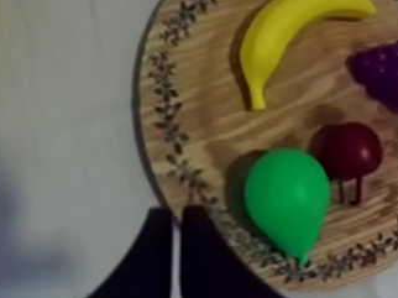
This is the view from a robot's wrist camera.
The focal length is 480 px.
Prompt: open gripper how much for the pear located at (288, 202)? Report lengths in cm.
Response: ~6.6 centimeters

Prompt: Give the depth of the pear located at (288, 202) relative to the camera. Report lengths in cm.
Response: ~34.3 centimeters

